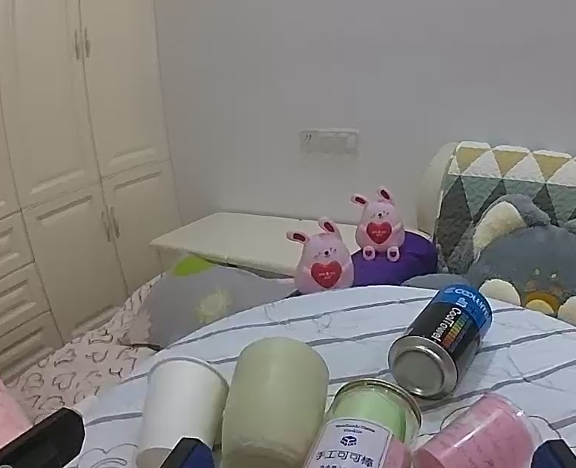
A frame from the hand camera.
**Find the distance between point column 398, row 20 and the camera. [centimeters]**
127.4 cm

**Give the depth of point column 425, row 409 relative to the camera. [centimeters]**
35.7 cm

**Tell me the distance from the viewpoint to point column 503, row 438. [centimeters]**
23.5 cm

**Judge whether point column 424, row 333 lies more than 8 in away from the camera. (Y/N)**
Y

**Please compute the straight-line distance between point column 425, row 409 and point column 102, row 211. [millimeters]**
1888 mm

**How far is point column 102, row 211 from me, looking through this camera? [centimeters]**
196.6 cm

